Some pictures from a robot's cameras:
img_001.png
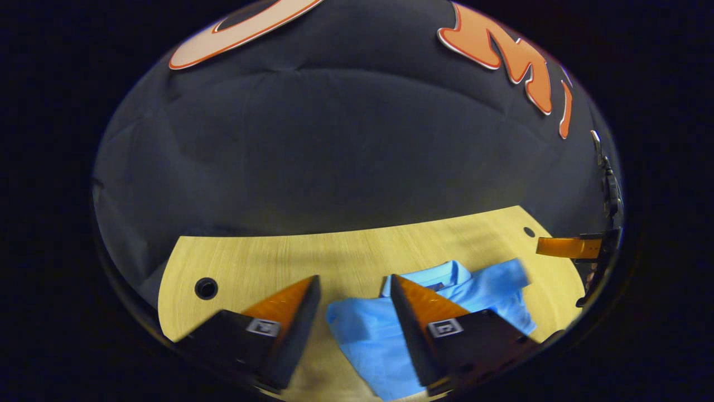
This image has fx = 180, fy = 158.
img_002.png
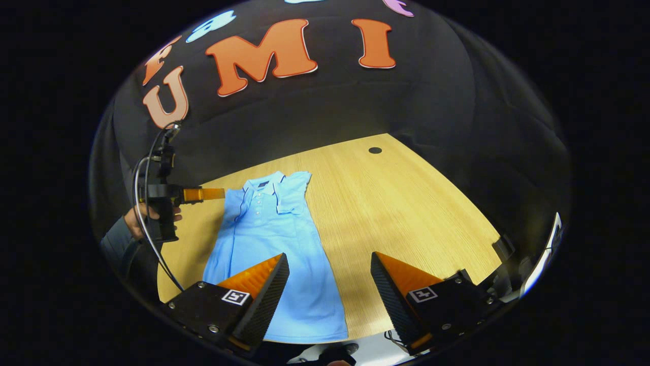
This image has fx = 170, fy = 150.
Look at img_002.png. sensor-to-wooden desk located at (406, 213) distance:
34.8 centimetres.
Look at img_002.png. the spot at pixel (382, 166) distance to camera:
51.0 centimetres.
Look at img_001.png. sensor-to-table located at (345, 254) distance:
31.6 centimetres.
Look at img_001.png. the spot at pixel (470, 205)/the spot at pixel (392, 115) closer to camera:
The spot at pixel (392, 115).
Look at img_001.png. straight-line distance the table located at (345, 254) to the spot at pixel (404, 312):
23.1 centimetres.
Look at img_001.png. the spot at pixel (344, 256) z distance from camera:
31.1 centimetres.
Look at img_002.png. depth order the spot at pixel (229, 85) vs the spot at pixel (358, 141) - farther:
The spot at pixel (358, 141).
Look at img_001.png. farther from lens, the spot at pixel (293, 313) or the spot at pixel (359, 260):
The spot at pixel (359, 260).
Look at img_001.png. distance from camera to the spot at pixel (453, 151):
24.8 centimetres.
